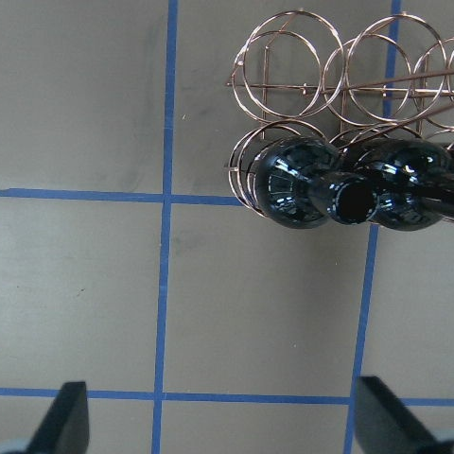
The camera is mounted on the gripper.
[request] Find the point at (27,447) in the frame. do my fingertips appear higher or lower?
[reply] In the frame, the fingertips appear higher than the point at (27,447).
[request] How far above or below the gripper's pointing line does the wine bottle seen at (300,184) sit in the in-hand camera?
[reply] Moving 74 millimeters up aligns it.
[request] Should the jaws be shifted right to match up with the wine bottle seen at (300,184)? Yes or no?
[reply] yes
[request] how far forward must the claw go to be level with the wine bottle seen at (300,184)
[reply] 153 millimeters ahead.
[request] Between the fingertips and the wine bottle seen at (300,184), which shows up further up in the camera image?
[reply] In the camera image, the wine bottle seen at (300,184) appears further up.
